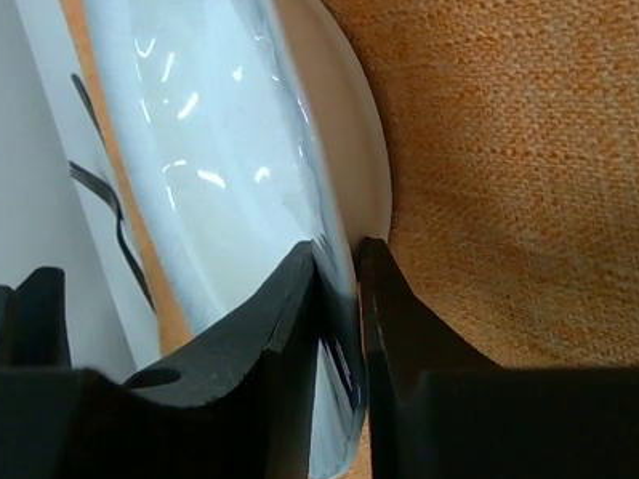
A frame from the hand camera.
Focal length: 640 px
**Sighting down the gripper, is the plate at (218,119) within 30 mm of that line? Answer yes or no.**
No.

